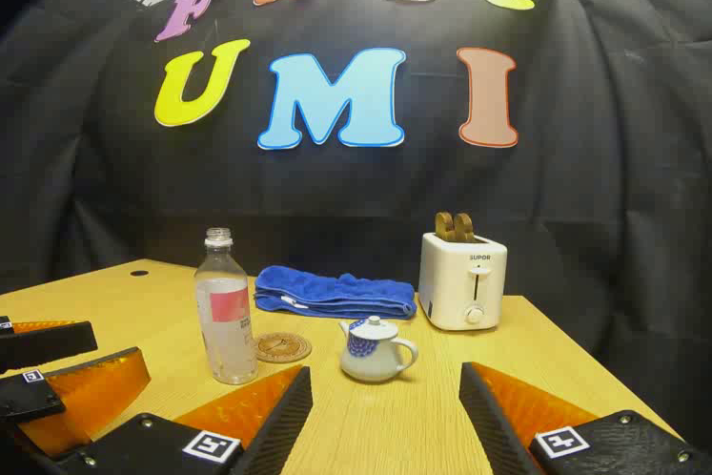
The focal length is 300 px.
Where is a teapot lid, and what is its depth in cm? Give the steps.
Pixel: (369, 328)
Opposite edges: (349, 328), (396, 328)
Size in pixels = 396 - 349 = 47 px
Real size ≈ 5.8 cm
Depth = focal length × real size / size in pixels = 300 × 5.8 / 47 = 37.0 cm
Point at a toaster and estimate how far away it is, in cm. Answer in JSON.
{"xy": [462, 268], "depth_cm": 46.6}
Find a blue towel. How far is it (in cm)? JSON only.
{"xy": [297, 292], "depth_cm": 58.4}
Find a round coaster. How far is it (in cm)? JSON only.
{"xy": [285, 347], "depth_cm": 40.8}
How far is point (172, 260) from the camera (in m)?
0.741
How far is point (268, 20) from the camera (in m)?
0.627
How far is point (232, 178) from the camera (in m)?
0.688
